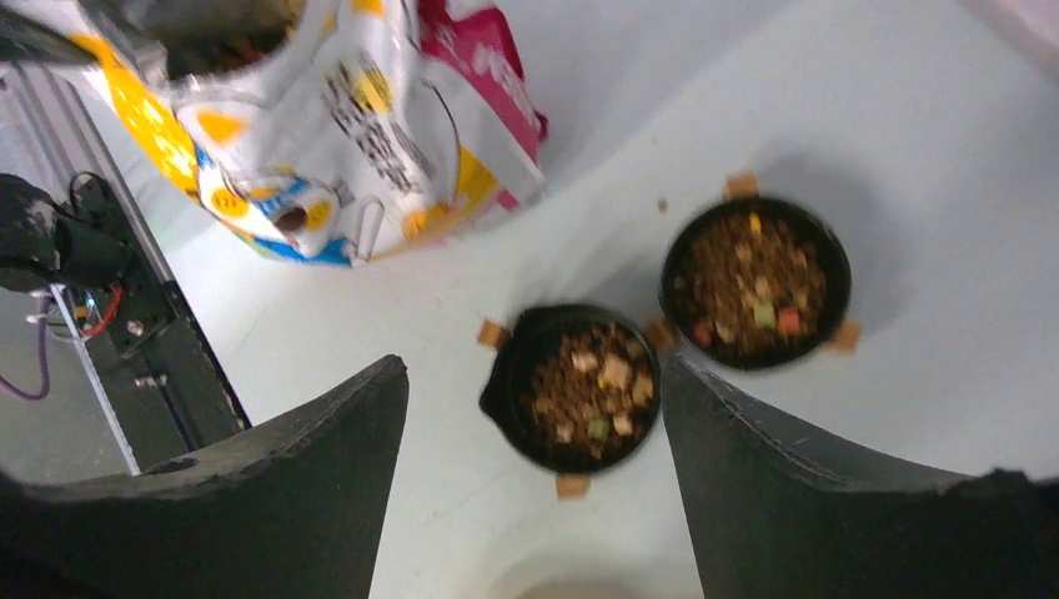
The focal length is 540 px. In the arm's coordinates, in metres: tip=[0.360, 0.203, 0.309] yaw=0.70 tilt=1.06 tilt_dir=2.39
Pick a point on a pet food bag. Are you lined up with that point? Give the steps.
Pet food bag: pixel (332, 115)
Going straight down, the gripper lands at: (611, 380)
Offset right in the picture ≈ -0.120 m
Offset up in the picture ≈ 0.132 m
Picture right, in the arm's axes = (cos(yaw), sin(yaw)) = (cos(0.70), sin(0.70)) = (0.765, 0.644)
Picture up, in the arm's axes = (-sin(yaw), cos(yaw)) = (-0.644, 0.765)
Move = offset right × picture right + offset up × picture up = -0.120 × (0.765, 0.644) + 0.132 × (-0.644, 0.765) = (-0.177, 0.024) m
New position = tip + move = (0.360, 0.203) + (-0.177, 0.024) = (0.183, 0.227) m
Distance to move = √((-0.177)² + 0.024²) = 0.179 m
Lined up (within 0.02 m)? 0.179 ≥ 0.02, so no
